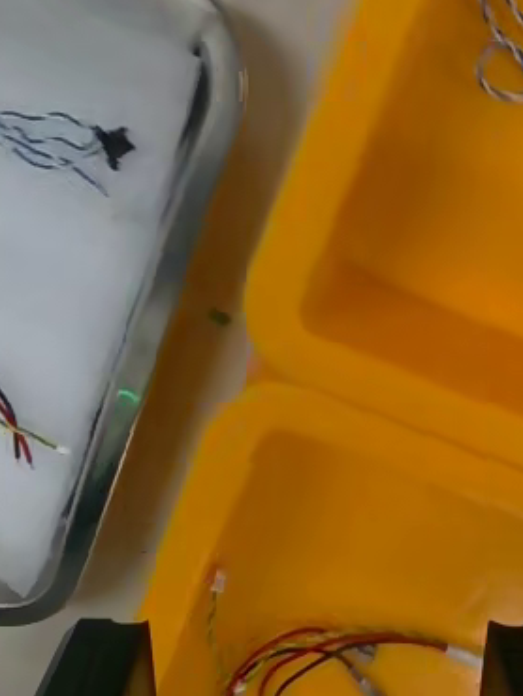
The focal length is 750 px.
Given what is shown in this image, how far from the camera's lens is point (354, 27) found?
17.8 cm

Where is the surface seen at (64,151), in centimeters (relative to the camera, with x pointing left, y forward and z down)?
(6.9, 26.2, -6.9)

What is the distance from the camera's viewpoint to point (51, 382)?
29.4cm

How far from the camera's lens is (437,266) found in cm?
26.0

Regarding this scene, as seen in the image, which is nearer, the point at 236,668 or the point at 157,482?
the point at 157,482

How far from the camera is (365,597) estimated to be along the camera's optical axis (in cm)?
31.3

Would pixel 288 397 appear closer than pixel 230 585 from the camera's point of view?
Yes

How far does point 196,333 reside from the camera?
288 mm

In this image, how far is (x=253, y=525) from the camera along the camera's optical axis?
0.31 m

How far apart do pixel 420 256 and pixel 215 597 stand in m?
0.17

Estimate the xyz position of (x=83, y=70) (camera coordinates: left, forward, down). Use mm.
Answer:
(61, 252, -95)

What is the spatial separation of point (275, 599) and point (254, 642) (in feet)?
0.08

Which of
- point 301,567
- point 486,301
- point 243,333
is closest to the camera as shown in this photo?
point 486,301

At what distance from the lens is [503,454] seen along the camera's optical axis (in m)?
0.21

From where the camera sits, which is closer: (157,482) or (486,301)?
(486,301)

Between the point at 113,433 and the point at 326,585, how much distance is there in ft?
0.37

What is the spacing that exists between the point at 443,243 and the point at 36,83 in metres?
0.15

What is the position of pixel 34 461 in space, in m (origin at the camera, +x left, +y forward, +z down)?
(0.089, 0.307, 0.044)

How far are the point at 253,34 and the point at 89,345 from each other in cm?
12.8

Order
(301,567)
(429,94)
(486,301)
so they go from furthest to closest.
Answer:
(301,567)
(486,301)
(429,94)

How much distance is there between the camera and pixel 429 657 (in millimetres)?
318

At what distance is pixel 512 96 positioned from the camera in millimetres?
235

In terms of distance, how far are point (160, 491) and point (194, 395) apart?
4.6 cm
